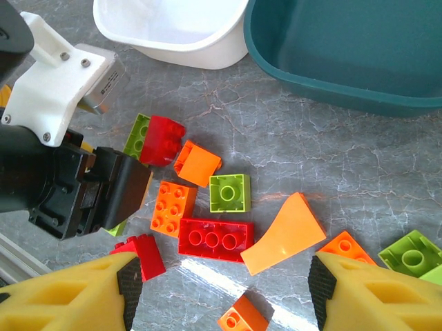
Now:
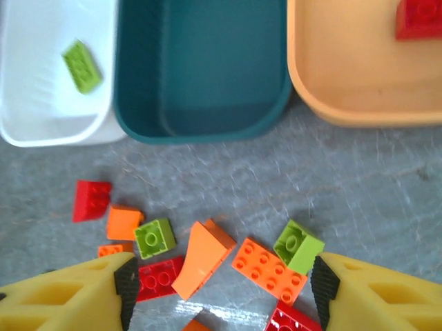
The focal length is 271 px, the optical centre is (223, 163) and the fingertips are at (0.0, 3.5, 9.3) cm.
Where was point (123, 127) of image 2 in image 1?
[247, 43]
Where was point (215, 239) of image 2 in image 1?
[315, 221]
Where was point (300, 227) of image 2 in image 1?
[431, 244]
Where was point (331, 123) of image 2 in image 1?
out of view
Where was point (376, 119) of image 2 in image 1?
out of view
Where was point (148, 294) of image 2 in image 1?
[205, 251]
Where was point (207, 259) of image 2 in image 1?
[295, 239]
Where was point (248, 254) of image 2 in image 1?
[344, 250]
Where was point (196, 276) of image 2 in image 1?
[275, 253]
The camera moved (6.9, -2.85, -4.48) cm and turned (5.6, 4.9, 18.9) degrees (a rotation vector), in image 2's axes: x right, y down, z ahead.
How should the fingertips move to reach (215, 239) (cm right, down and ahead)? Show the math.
Same point in image 1: (315, 221)
Lens distortion: small
Corrected for the turn = (315, 221) rotated by (-5.6, -4.9, -18.9) degrees = (310, 218)
Disparity in x = 310 − 215 = 95 px
Pixels from centre = 310 − 223 = 87 px
Depth = (focal length × move right − pixels from centre × move ahead) / disparity = (271 × 6.9 − 87 × (-4.48)) / 95 = (1869.9 − (-389.76)) / 95 = 2259.66 / 95 = 23.8 cm
Right of the camera = (x − centre x) × depth / focal length = (215 − 223) × 23.8 / 271 = -0.7 cm
Down from the camera = (y − centre y) × depth / focal length = (239 − 163) × 23.8 / 271 = 6.7 cm
From the fingertips = (right, down, depth) − fingertips = (-0.7, 6.7, 23.8) − (0.0, 3.5, 9.3) = (-0.7, 3.2, 14.5) cm
Between the fingers? no
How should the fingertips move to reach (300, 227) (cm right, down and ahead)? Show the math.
Same point in image 1: (431, 244)
Lens distortion: small
Corrected for the turn = (431, 244) rotated by (-5.6, -4.9, -18.9) degrees = (419, 201)
Disparity in x = 419 − 300 = 119 px
Pixels from centre = 419 − 223 = 196 px
Depth = (focal length × move right − pixels from centre × move ahead) / disparity = (271 × 6.9 − 196 × (-4.48)) / 119 = (1869.9 − (-878.08)) / 119 = 2747.98 / 119 = 23.1 cm
Right of the camera = (x − centre x) × depth / focal length = (300 − 223) × 23.1 / 271 = 6.6 cm
Down from the camera = (y − centre y) × depth / focal length = (227 − 163) × 23.1 / 271 = 5.5 cm
From the fingertips = (right, down, depth) − fingertips = (6.6, 5.5, 23.1) − (0.0, 3.5, 9.3) = (6.6, 2.0, 13.8) cm
Between the fingers? no
